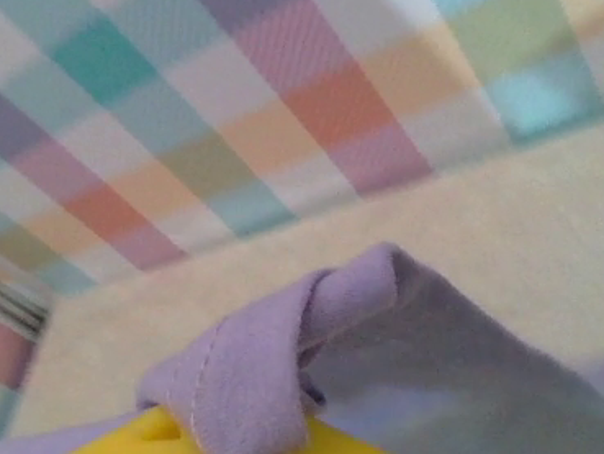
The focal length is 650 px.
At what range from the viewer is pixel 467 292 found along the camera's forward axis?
23.98 inches

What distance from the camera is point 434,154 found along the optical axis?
0.71m

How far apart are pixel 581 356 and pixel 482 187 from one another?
0.668 ft

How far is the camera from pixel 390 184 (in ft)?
2.43

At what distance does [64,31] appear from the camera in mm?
604

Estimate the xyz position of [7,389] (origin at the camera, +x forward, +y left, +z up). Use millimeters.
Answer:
(963, 459, -254)

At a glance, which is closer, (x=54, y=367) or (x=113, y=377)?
(x=113, y=377)

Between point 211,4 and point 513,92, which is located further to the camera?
point 513,92

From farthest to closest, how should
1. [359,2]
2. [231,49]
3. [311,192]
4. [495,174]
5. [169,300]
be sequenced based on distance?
[169,300] > [311,192] > [495,174] > [231,49] > [359,2]

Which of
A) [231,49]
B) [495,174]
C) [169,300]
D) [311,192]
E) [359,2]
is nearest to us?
[359,2]

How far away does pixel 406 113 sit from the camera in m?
0.67

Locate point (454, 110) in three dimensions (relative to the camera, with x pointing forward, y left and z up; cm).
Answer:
(66.3, -15.0, 11.7)

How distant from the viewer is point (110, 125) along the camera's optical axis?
70.0cm

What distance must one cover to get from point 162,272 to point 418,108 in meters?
0.42

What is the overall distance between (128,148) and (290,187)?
0.641ft

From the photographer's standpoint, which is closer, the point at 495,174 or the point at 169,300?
the point at 495,174

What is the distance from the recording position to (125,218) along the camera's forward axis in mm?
826

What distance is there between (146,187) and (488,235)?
396mm

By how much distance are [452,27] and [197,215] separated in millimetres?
386

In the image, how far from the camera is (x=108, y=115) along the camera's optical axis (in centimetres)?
68.9

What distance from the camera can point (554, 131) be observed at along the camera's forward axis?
0.66m

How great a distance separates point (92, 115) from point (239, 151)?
0.17m

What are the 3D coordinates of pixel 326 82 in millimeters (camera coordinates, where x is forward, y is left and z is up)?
(644, -23, 144)
